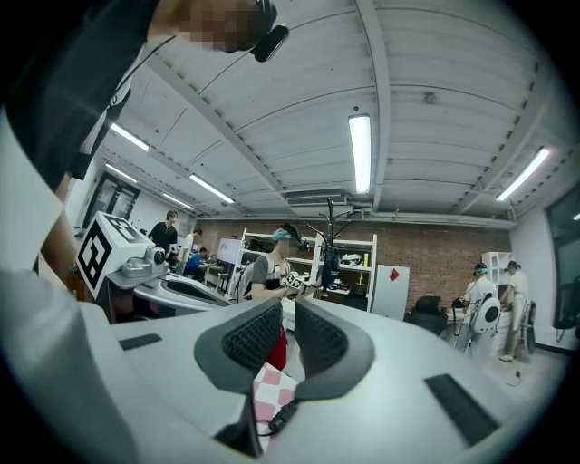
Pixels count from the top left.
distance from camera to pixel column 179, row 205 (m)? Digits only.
4.648
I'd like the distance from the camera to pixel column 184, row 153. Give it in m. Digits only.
2.276
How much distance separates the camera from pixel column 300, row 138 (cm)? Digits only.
171.4
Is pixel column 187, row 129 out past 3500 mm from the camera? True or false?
false
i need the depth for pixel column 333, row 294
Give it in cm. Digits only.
264.8
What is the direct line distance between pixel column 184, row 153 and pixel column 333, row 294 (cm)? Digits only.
436.9
